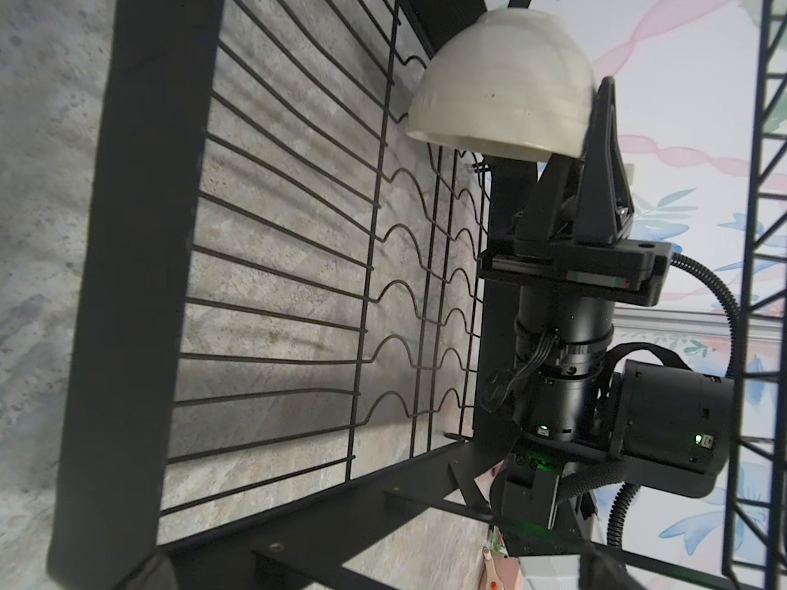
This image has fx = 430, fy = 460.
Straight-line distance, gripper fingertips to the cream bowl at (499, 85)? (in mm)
about 220 mm
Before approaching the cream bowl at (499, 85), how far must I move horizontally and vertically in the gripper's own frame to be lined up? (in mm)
62 mm right, 95 mm up
